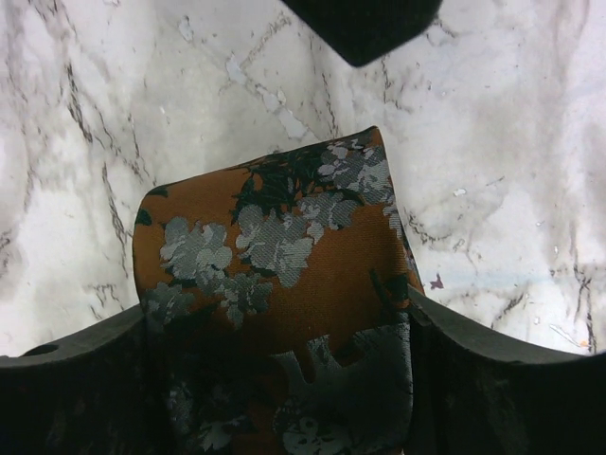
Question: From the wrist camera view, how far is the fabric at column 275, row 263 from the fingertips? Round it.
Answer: 0.06 m.

